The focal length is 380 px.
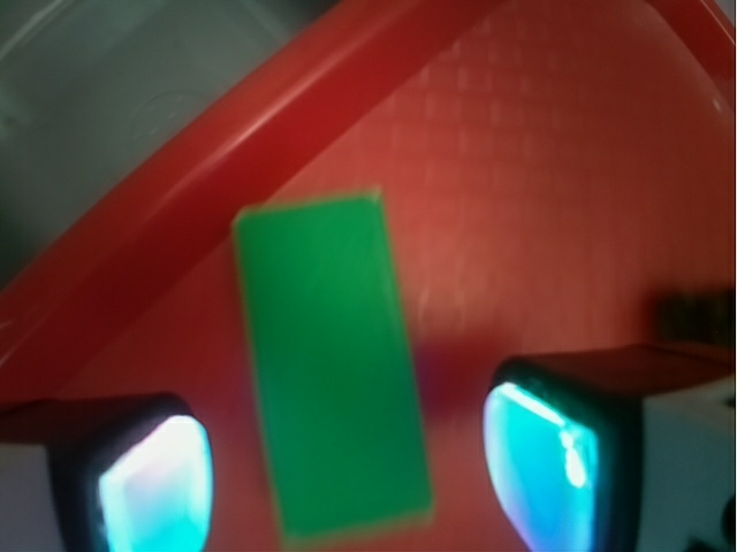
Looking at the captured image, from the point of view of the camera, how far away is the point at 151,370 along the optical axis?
0.09 meters

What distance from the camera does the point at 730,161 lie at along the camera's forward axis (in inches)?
4.04
